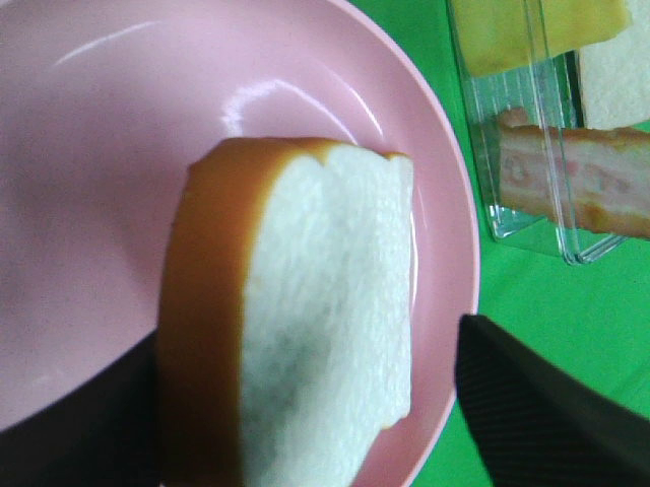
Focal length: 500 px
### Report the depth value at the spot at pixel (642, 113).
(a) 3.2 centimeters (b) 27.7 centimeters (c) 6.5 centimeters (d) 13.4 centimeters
(b) 27.7 centimeters

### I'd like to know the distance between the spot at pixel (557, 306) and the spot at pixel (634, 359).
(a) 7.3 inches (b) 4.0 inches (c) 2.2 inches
(b) 4.0 inches

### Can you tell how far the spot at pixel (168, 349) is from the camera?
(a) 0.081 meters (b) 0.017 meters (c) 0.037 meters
(a) 0.081 meters

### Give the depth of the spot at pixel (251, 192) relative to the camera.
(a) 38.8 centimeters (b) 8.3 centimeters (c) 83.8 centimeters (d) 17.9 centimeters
(b) 8.3 centimeters

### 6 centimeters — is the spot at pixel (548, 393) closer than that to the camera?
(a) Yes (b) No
(b) No

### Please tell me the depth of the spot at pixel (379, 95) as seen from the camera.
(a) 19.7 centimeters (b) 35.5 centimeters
(a) 19.7 centimeters

